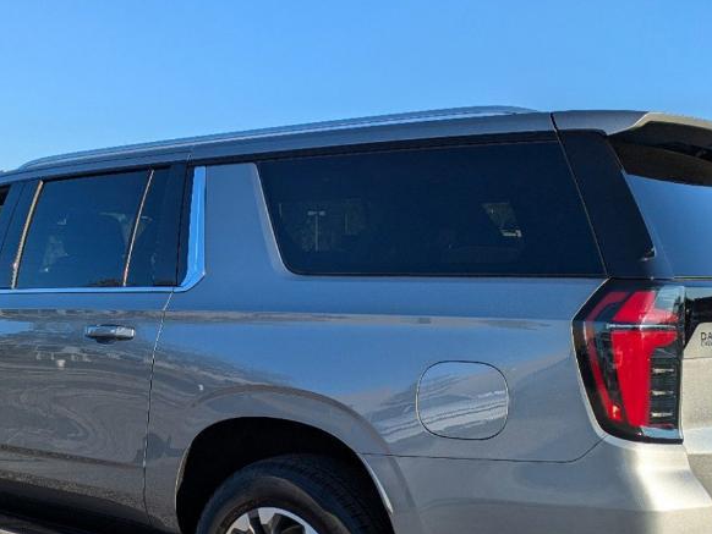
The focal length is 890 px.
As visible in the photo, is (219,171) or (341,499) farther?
(219,171)

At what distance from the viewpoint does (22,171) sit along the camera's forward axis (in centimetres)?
403

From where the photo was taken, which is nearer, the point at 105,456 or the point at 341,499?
the point at 341,499

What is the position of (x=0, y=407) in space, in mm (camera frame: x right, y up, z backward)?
(-1485, -584, -3577)

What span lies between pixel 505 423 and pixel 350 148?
1105 mm

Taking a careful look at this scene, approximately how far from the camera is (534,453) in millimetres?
2391

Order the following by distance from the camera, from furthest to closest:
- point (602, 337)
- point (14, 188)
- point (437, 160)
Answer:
point (14, 188) → point (437, 160) → point (602, 337)

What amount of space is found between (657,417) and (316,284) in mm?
1102

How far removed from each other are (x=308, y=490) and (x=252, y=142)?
1307 mm

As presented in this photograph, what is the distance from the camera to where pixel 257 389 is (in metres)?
2.84

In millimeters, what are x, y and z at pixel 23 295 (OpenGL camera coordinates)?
(-1398, -116, -3645)

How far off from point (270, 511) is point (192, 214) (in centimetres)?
115

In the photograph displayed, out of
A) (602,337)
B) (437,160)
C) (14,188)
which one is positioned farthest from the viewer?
(14,188)

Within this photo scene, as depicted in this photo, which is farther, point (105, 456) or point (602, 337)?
point (105, 456)

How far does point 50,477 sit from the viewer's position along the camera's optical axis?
135 inches

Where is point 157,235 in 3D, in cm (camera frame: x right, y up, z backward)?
(-76, 12, -338)

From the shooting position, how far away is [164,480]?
10.1 feet

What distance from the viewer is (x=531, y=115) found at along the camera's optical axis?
2753 mm

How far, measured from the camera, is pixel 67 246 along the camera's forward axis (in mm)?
3693

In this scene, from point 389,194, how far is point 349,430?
776 millimetres

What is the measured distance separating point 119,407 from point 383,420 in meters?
1.13

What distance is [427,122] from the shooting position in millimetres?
2899

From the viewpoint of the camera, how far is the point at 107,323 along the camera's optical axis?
129 inches
